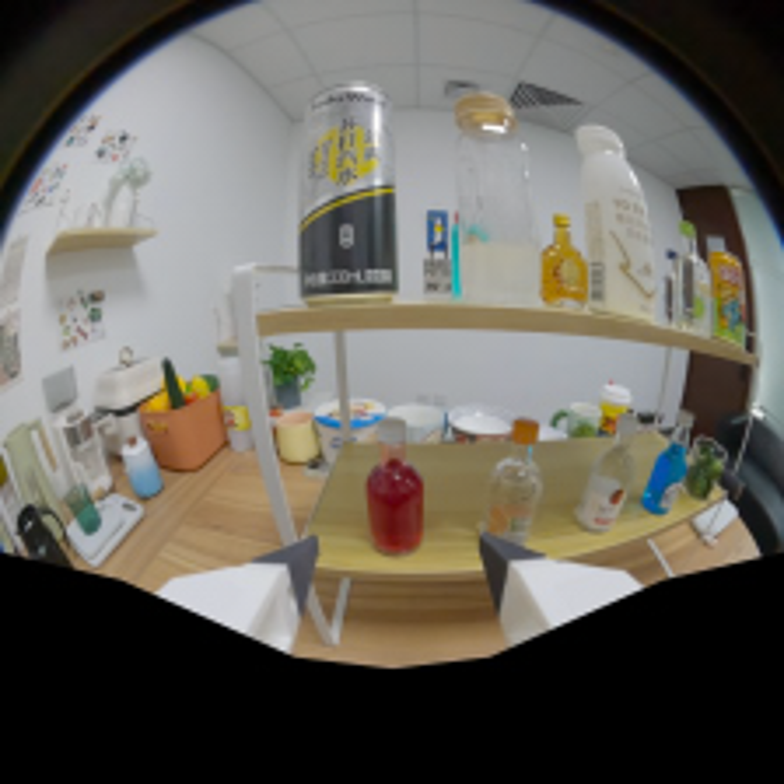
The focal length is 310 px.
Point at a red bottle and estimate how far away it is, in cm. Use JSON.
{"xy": [397, 491], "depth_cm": 18.1}
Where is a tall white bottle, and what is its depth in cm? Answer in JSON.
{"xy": [617, 239], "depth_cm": 12.6}
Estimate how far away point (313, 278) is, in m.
0.141
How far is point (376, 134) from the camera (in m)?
0.118
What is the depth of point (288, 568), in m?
0.091
